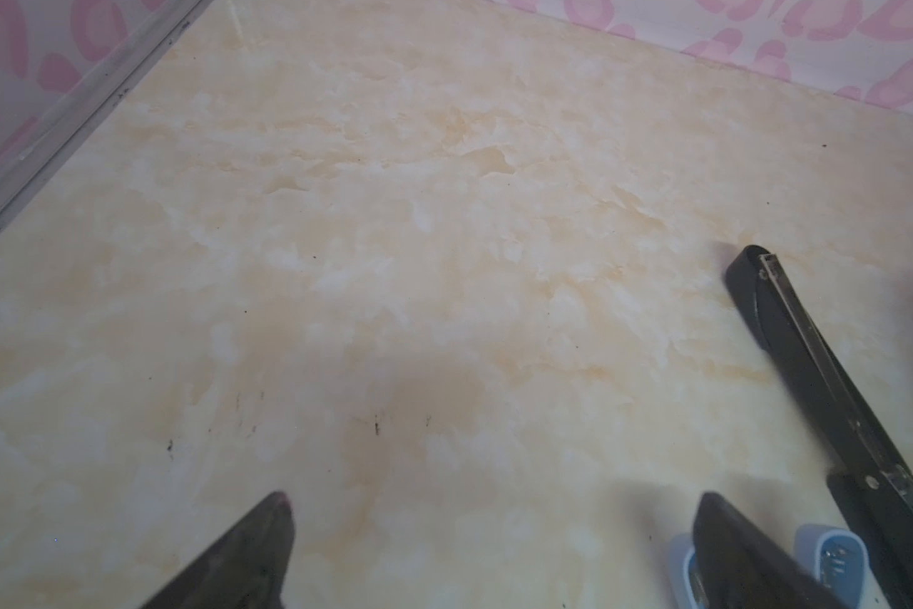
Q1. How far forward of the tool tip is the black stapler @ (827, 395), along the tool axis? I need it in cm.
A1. 12.7 centimetres

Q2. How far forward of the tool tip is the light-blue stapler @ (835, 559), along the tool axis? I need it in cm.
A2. 5.6 centimetres

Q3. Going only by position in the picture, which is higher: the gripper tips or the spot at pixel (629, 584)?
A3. the gripper tips

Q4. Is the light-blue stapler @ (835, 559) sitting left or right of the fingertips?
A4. right

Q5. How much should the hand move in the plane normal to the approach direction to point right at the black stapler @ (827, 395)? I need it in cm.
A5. right 20.1 centimetres, then down 8.0 centimetres

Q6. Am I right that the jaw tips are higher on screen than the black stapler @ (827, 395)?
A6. no

